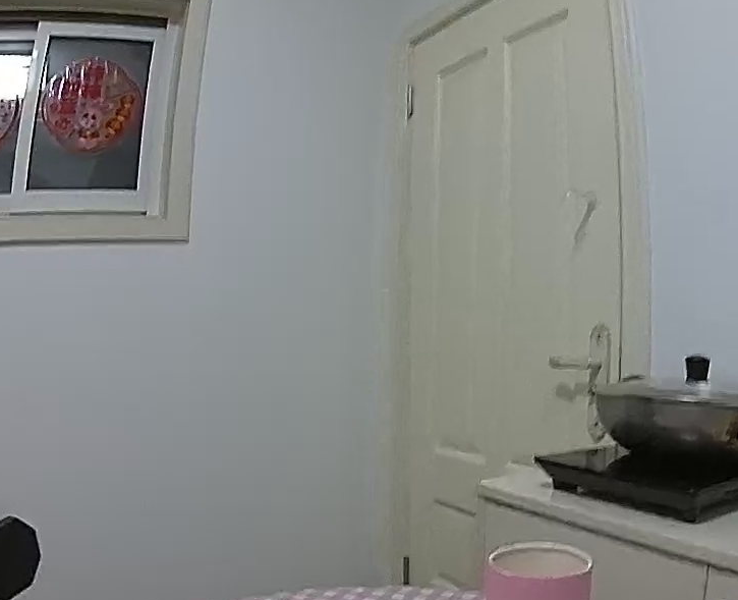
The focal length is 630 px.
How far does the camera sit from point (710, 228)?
42.07 inches

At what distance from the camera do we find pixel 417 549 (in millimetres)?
1860

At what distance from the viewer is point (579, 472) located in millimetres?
777

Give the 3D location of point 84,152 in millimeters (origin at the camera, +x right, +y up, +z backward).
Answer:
(-845, 472, -1728)

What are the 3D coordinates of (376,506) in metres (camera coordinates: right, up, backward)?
(0.018, -0.669, -1.979)

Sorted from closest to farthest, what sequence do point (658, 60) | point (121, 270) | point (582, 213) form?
point (658, 60)
point (582, 213)
point (121, 270)

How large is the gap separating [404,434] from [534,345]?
0.635 metres

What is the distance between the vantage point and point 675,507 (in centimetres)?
64.0

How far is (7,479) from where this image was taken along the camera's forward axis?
1.462 metres

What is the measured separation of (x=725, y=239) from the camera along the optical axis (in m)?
1.037

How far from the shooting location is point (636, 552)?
62.0 centimetres

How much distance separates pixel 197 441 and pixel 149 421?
0.515ft

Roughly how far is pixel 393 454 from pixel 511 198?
2.969 ft

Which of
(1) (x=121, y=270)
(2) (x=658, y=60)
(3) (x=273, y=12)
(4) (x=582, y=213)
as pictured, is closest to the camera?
(2) (x=658, y=60)

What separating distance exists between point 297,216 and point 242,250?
0.204 metres

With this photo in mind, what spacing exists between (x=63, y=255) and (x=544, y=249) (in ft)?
4.123

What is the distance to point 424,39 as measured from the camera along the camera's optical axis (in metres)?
1.974

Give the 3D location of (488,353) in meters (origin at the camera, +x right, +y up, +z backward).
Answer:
(0.309, -0.138, -1.621)

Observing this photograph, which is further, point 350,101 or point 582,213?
point 350,101

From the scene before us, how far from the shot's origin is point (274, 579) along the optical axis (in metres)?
1.800

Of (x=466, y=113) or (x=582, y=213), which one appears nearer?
(x=582, y=213)

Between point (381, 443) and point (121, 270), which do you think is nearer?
point (121, 270)

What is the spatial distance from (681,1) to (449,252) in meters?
0.949
